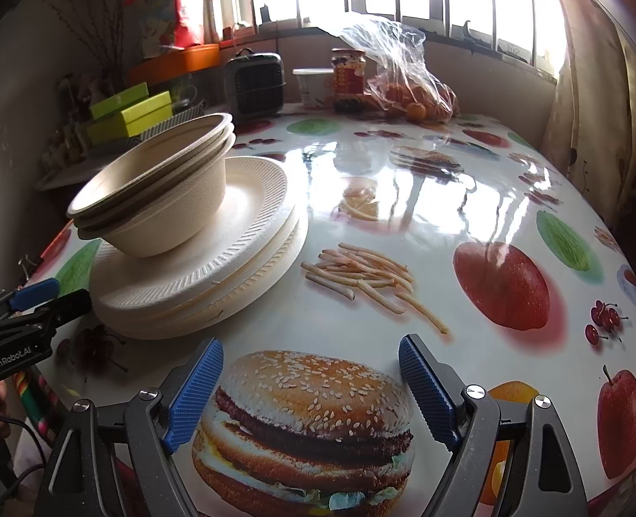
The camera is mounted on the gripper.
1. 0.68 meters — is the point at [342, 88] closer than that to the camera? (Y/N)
Y
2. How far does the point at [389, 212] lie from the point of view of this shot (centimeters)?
20.1 centimeters
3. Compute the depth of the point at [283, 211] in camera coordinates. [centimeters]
14.8 centimeters
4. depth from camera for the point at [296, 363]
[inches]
4.6 inches
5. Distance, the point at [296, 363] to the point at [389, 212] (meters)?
0.138 meters
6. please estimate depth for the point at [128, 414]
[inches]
2.1 inches
